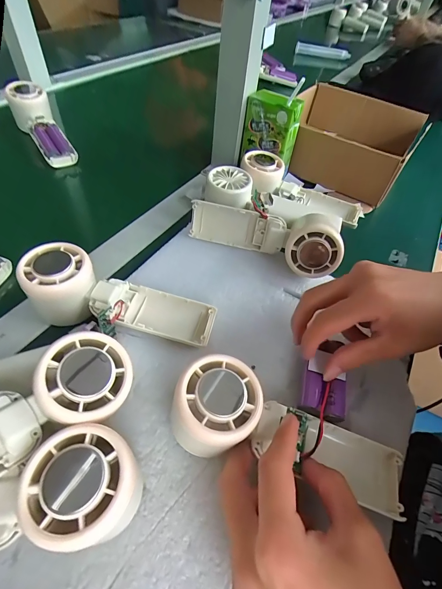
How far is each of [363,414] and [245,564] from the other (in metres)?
0.145

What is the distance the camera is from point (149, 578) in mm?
176

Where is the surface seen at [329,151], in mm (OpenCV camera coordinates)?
(157, -207, 445)

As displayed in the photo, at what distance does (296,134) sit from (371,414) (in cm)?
36.5

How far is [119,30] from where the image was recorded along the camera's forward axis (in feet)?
4.099

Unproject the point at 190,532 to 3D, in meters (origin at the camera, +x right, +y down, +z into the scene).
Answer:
(-0.019, 0.148, 0.191)

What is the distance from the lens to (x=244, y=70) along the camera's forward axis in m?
0.369

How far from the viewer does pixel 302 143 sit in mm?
449

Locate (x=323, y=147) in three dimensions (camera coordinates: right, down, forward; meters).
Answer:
(0.147, -0.211, 0.439)

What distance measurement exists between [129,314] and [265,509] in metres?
0.181

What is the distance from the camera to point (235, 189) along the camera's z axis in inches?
13.68

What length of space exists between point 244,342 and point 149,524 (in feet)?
0.488

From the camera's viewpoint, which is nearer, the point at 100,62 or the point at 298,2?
the point at 100,62

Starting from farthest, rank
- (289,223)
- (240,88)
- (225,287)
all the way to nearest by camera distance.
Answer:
(240,88)
(289,223)
(225,287)

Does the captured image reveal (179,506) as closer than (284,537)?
No

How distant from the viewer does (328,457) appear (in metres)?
0.226

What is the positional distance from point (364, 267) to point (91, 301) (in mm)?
223

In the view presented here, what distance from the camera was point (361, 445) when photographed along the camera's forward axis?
8.90 inches

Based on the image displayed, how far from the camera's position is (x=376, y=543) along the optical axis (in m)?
0.151

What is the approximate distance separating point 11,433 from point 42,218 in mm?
782

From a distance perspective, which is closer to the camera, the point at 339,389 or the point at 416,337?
the point at 416,337

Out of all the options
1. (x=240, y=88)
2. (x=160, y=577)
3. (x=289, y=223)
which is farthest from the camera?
(x=240, y=88)

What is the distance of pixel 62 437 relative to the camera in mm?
169
